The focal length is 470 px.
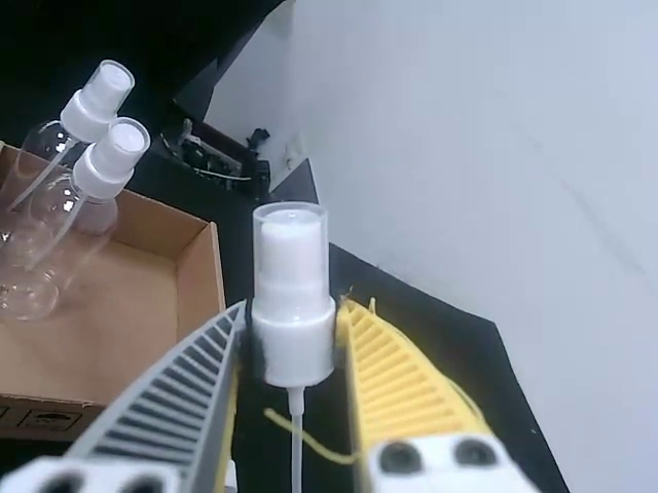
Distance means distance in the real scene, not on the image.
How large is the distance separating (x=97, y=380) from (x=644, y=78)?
32.25 inches

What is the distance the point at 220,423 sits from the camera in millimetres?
94

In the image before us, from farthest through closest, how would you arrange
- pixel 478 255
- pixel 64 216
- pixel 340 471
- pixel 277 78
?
pixel 277 78
pixel 478 255
pixel 340 471
pixel 64 216

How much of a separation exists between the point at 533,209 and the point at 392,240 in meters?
0.318

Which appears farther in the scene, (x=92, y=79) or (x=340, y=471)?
(x=340, y=471)

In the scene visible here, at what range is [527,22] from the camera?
88.8 cm

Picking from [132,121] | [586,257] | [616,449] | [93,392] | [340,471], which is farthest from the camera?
[586,257]

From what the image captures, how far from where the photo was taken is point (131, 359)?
309 mm

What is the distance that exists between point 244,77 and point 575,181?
1.397 meters

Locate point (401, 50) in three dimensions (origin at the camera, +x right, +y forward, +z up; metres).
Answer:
(0.206, 1.160, 0.470)

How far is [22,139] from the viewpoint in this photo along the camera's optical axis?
1.201ft

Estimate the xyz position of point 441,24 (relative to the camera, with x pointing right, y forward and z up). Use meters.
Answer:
(0.282, 1.071, 0.494)

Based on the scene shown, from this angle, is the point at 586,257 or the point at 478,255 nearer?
the point at 586,257

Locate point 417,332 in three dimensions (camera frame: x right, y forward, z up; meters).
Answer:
(0.131, 0.612, -0.120)

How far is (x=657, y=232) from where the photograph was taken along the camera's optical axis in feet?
2.128

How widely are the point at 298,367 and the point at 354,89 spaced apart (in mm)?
1251

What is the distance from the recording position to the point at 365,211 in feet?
3.728

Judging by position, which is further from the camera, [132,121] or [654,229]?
[654,229]

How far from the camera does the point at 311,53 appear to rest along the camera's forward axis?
4.915ft

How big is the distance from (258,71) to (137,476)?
5.942 ft

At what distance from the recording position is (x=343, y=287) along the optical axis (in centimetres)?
55.5

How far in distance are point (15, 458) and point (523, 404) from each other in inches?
26.01

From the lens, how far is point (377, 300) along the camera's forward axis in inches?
23.28
